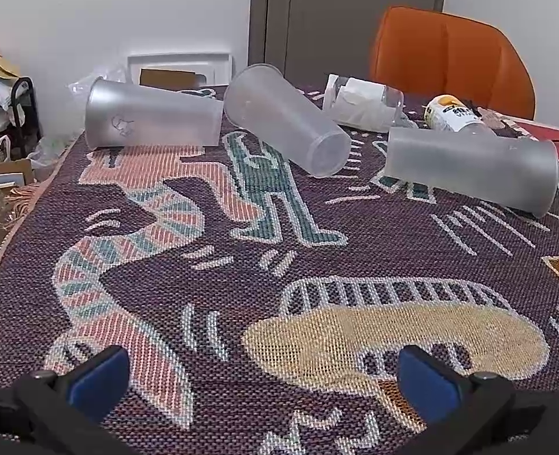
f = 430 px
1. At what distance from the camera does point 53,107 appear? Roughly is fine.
69 inches.
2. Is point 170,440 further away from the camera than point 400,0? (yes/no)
No.
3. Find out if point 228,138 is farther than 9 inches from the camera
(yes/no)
Yes.
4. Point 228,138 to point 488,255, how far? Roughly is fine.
12 inches.
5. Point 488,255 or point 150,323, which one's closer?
Point 150,323.
